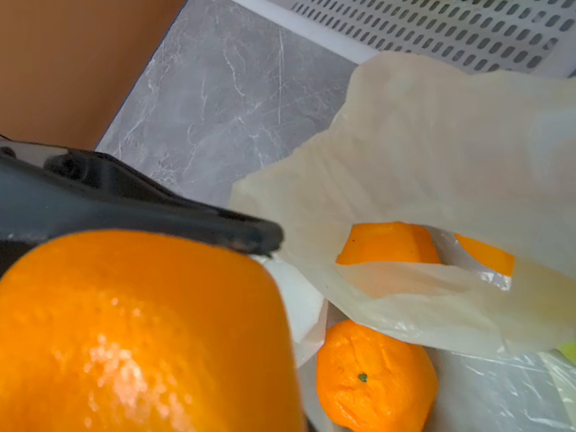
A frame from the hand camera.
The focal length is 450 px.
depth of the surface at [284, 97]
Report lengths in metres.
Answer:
0.501 metres
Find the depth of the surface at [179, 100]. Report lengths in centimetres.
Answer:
58.5 centimetres
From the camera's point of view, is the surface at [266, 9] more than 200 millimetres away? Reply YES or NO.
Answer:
YES
